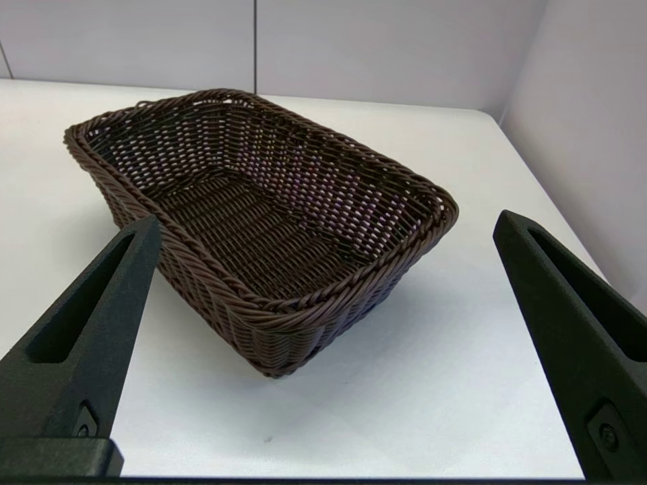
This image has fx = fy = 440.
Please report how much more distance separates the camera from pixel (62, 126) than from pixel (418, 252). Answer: 26.8 centimeters
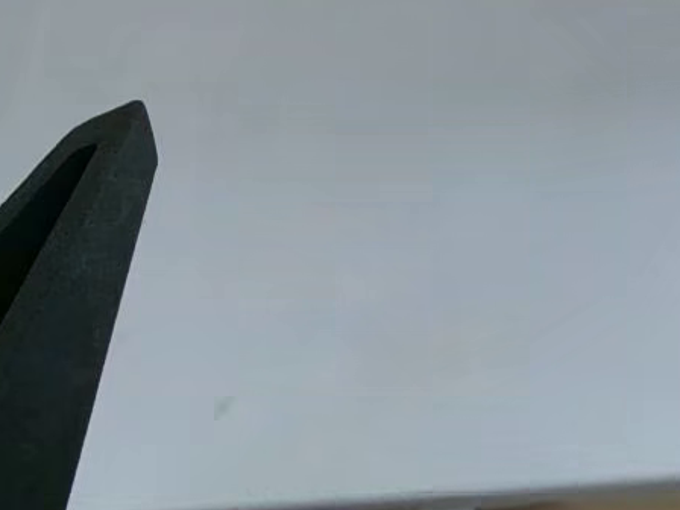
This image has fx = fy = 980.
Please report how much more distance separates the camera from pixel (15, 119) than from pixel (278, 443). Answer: 6.3 centimeters
